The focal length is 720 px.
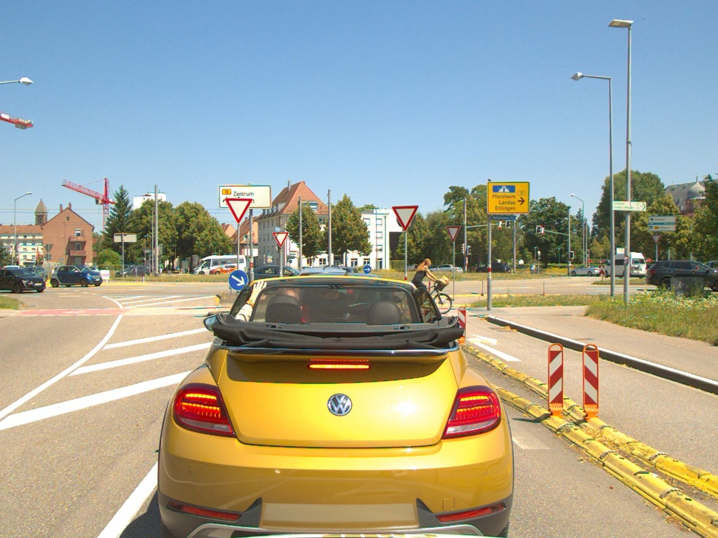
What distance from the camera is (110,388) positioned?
361 inches

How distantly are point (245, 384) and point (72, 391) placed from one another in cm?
654

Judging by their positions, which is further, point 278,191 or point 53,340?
point 278,191

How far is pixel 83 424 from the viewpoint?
6.99 meters

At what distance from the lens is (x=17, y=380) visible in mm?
10088

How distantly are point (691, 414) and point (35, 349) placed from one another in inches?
466

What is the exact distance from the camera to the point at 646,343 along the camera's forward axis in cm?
1363

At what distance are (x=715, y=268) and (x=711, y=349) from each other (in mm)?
13259

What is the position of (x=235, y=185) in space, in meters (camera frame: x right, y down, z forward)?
(-4.32, -2.79, 25.26)

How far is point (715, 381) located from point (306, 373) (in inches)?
308

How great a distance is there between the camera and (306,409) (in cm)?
324

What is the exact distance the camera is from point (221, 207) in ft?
82.3

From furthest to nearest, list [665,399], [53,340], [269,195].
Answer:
[269,195] → [53,340] → [665,399]

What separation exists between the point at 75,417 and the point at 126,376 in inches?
112

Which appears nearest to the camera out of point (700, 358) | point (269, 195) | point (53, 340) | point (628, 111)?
point (700, 358)

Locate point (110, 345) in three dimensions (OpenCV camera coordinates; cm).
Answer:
(-506, 148, 1462)

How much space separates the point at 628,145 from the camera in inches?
830

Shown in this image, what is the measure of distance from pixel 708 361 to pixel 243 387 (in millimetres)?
9902

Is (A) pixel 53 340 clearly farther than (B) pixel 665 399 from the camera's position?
Yes

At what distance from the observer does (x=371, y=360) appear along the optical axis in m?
3.43

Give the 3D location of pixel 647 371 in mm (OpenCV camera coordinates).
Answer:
(4406, 1493, 11210)

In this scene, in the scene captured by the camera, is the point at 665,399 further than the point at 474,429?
Yes

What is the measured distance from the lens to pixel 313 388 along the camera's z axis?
11.0ft
